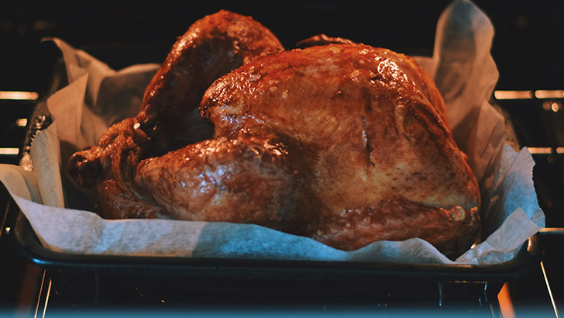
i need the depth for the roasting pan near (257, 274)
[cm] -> 67.2 centimetres.
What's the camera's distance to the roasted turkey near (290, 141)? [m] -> Its depth is about 0.736 metres.
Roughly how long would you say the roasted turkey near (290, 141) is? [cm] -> About 33.6 centimetres, I think.
